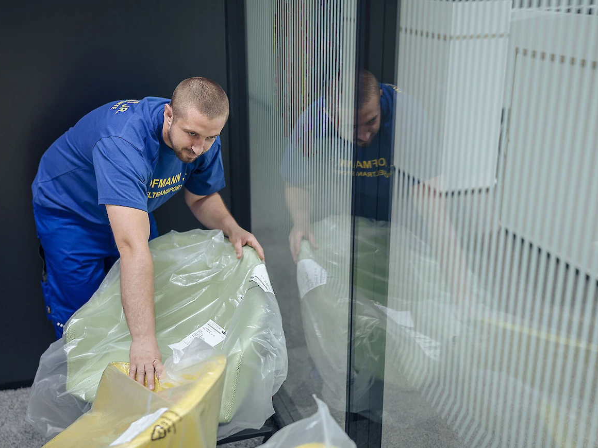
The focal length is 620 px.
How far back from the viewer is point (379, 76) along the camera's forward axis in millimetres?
1285

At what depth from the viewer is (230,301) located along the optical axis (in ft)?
5.93

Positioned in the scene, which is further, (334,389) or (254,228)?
(254,228)

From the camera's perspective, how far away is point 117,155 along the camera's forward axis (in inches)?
65.8

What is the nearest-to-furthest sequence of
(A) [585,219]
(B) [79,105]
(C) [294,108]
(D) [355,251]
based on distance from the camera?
(A) [585,219]
(D) [355,251]
(C) [294,108]
(B) [79,105]

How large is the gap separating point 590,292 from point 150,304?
104cm

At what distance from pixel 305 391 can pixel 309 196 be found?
646 millimetres

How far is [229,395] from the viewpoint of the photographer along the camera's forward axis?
1.51 m

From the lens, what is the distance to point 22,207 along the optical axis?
2.27 metres

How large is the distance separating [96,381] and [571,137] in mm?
1252

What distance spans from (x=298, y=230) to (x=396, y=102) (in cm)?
68

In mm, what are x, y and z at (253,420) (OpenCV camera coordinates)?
(-114, 491, 1555)

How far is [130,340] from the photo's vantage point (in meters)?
1.70

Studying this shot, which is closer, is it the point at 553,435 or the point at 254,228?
the point at 553,435

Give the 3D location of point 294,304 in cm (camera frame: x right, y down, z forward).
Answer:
(-2, 25, 197)

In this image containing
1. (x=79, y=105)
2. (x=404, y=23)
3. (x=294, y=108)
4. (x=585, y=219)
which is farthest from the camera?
(x=79, y=105)

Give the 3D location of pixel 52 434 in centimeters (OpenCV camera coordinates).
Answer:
(-64, 55, 163)

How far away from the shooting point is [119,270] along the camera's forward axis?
178 centimetres

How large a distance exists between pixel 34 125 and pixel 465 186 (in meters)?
1.66

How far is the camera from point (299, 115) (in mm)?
1764

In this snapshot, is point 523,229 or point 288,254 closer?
point 523,229

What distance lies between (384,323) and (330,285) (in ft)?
0.95

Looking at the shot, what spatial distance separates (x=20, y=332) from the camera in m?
2.42
